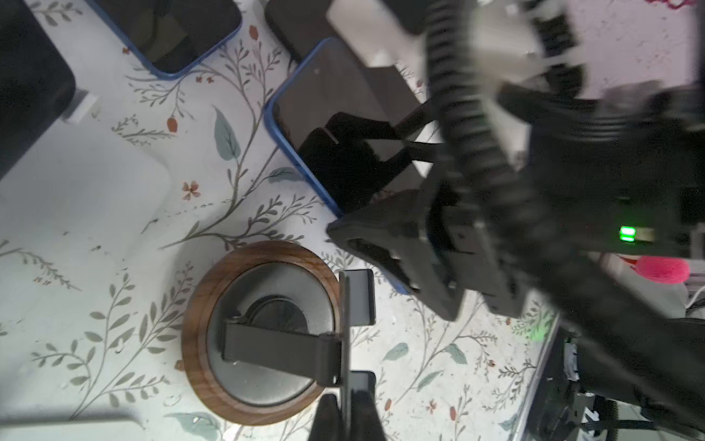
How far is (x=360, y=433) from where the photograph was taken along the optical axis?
2.89 inches

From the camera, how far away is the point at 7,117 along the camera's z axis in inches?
5.08

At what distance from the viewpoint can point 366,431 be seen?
0.242 feet

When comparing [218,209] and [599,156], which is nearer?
[599,156]

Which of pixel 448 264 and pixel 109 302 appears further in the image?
pixel 109 302

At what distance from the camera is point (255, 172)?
23.6 centimetres

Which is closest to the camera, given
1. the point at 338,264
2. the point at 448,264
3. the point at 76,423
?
the point at 448,264

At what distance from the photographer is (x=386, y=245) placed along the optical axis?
0.159 meters

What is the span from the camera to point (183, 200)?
211 mm

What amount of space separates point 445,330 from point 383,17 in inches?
10.15

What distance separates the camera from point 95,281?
0.186 meters

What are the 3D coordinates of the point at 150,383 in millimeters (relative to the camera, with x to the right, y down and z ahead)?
(-109, 82, 196)

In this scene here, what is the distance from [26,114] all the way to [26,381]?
0.117 m

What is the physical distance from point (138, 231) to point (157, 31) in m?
0.109

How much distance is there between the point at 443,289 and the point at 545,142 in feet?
0.226

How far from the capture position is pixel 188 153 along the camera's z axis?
21.5cm

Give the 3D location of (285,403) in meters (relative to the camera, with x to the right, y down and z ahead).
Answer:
(-0.036, 0.092, 0.198)

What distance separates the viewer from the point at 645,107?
116 mm

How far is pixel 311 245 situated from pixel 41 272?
14.4 centimetres

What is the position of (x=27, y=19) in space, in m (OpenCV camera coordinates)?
(-0.111, -0.064, 0.119)

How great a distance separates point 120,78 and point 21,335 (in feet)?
0.431

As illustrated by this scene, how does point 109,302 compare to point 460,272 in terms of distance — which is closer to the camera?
point 460,272

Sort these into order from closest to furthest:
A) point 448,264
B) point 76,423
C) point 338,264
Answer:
point 448,264
point 76,423
point 338,264
